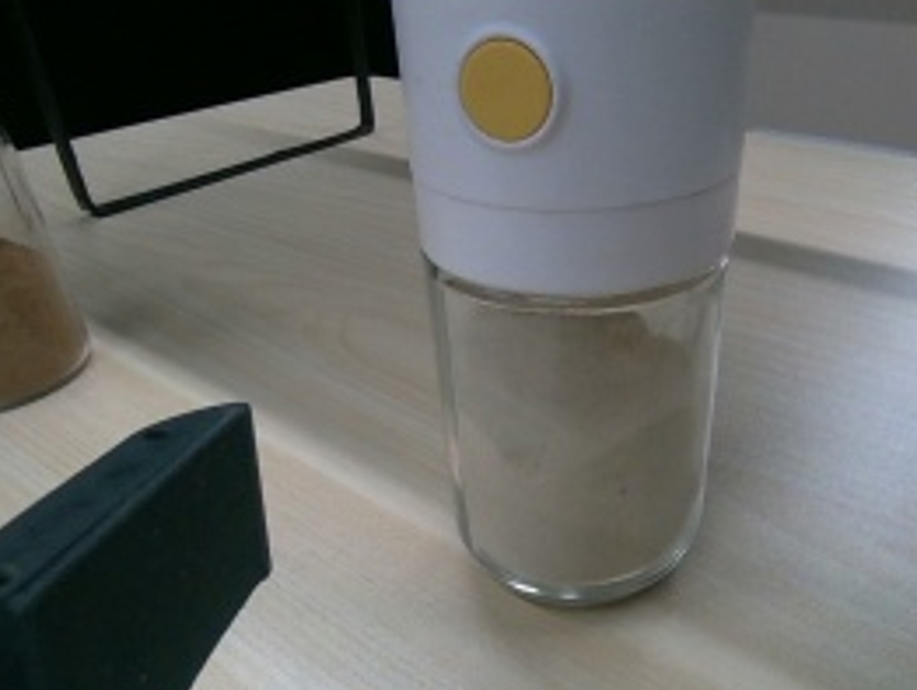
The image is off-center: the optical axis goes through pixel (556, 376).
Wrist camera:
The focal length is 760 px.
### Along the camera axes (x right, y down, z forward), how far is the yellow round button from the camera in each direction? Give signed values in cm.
[-0.8, -4.5, 12.1]

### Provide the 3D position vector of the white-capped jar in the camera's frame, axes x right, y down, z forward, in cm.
[0.3, -1.9, 13.6]

